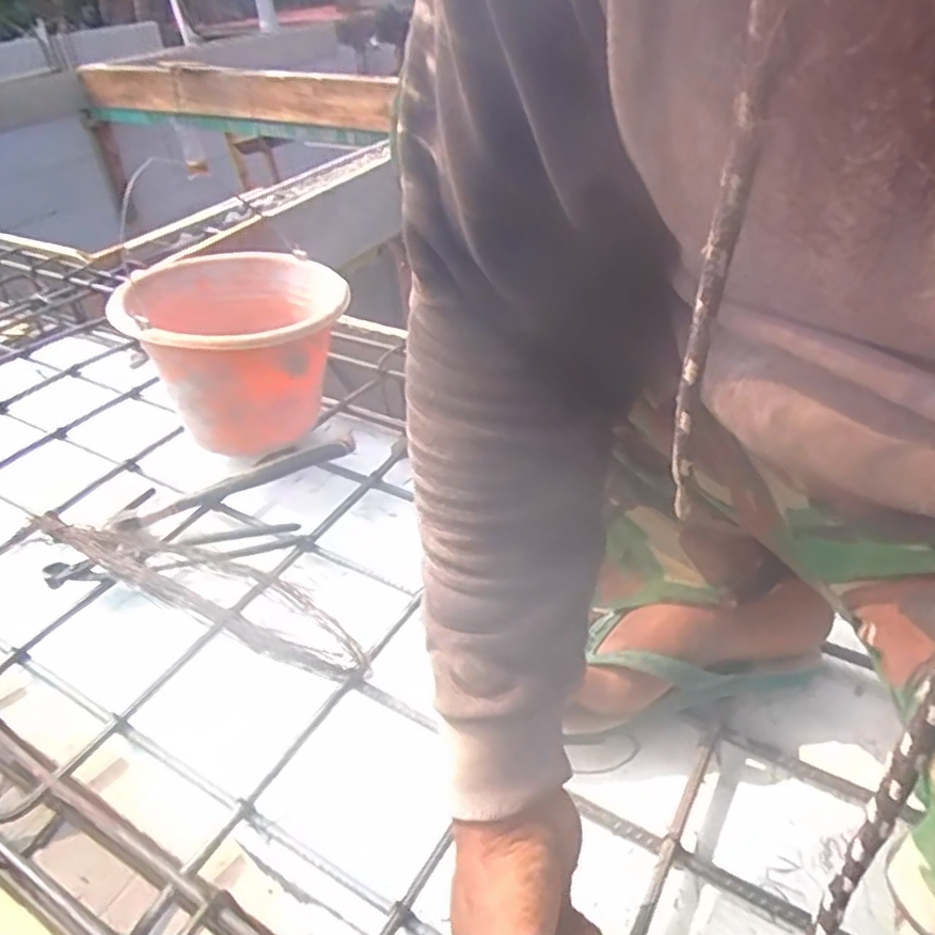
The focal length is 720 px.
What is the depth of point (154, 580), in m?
0.632
